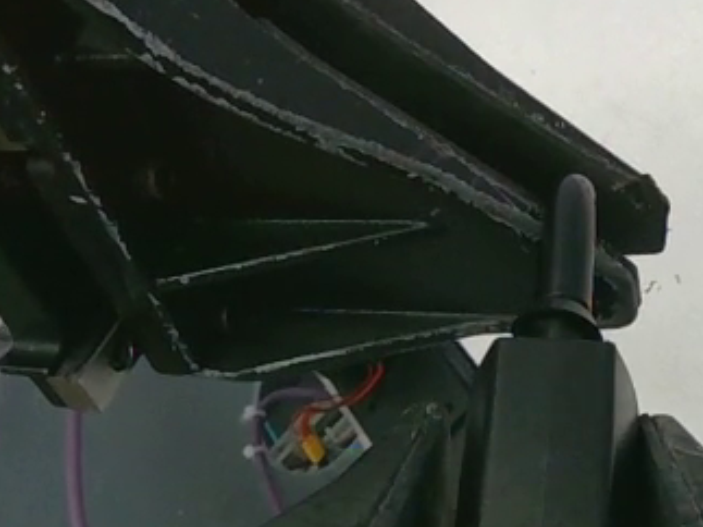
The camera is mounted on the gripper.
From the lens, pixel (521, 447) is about 11.5 centimeters away.
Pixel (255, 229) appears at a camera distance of 16.5 centimeters.
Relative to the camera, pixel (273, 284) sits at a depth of 17.2 centimeters.
